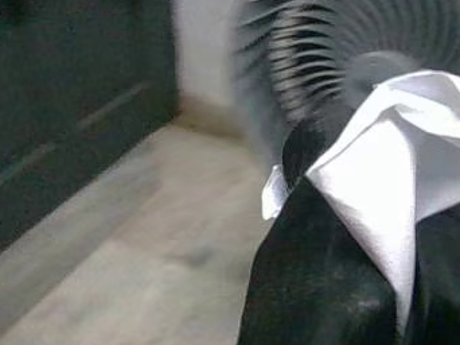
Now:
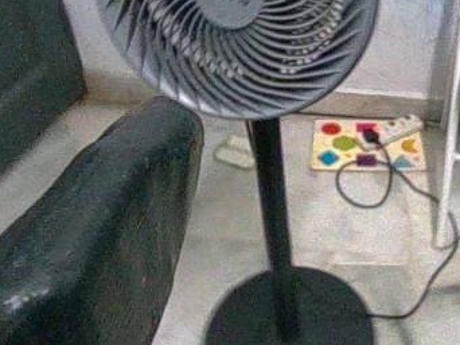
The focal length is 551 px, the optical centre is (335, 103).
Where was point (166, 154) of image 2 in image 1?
on the gripper
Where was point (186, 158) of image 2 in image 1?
on the gripper
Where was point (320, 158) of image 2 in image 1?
hidden
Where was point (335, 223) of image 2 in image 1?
hidden
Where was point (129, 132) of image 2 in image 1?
on the gripper
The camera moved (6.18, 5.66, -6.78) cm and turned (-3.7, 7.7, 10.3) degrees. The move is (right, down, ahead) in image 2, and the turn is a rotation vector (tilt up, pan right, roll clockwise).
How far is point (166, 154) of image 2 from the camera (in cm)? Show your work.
Match in image 1: it moves with the camera, so can't triangulate
Depth ≈ 7.9 cm
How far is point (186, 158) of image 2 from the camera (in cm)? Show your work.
Match in image 1: it moves with the camera, so can't triangulate
Depth ≈ 9.0 cm
